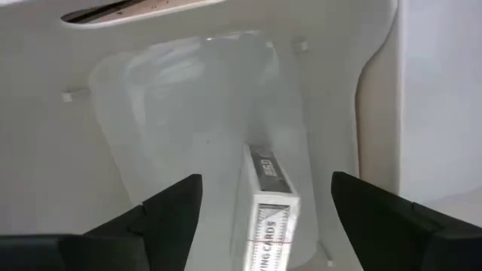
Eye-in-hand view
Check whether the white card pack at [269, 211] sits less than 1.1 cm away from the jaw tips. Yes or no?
No.
